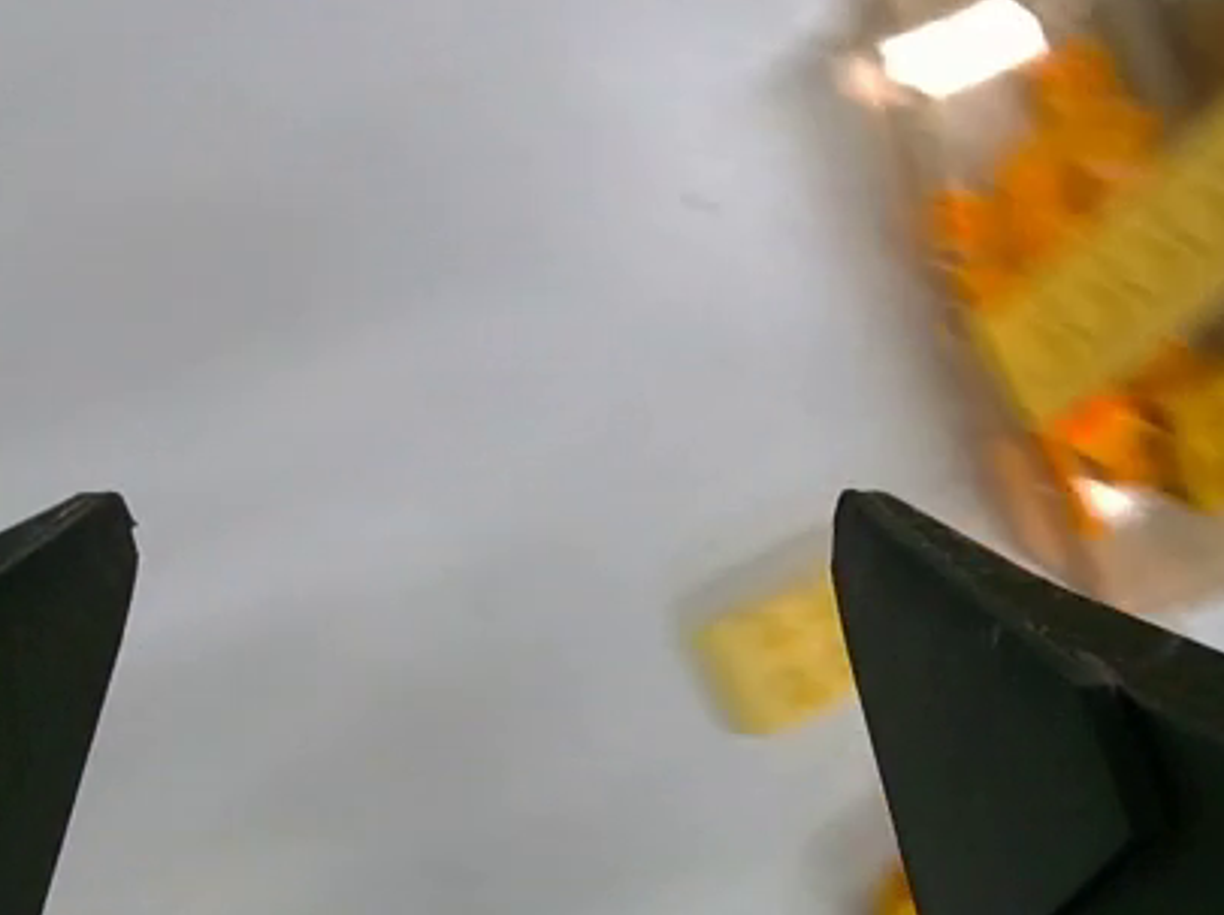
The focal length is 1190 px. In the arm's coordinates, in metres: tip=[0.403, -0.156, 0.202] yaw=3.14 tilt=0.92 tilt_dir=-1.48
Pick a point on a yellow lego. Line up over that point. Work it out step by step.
Yellow lego: pixel (781, 647)
Where the gripper would land: (578, 460)
Offset right in the image ≈ 0.055 m
Offset up in the image ≈ -0.050 m
Image right, in the arm's axes = (cos(yaw), sin(yaw)) = (cos(3.14), sin(3.14)) = (-1.000, 0.002)
Image up, in the arm's axes = (-sin(yaw), cos(yaw)) = (-0.002, -1.000)
Move = offset right · image right + offset up · image up = 0.055 · (-1.000, 0.002) + (-0.050) · (-0.002, -1.000) = (-0.055, 0.050) m
New position = tip + move = (0.403, -0.156) + (-0.055, 0.050) = (0.348, -0.106) m
Distance to move = √((-0.055)² + 0.050²) = 0.074 m
Lined up before the move (within 0.02 m)? 0.074 ≥ 0.02, so no
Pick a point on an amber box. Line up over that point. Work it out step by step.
Amber box: pixel (1146, 282)
Where the gripper would land: (578, 460)
Offset right in the image ≈ 0.142 m
Offset up in the image ≈ 0.044 m
Image right, in the arm's axes = (cos(yaw), sin(yaw)) = (cos(3.14), sin(3.14)) = (-1.000, 0.002)
Image up, in the arm's axes = (-sin(yaw), cos(yaw)) = (-0.002, -1.000)
Move = offset right · image right + offset up · image up = 0.142 · (-1.000, 0.002) + 0.044 · (-0.002, -1.000) = (-0.142, -0.044) m
New position = tip + move = (0.403, -0.156) + (-0.142, -0.044) = (0.261, -0.200) m
Distance to move = √((-0.142)² + (-0.044)²) = 0.149 m
Lined up before the move (within 0.02 m)? 0.149 ≥ 0.02, so no
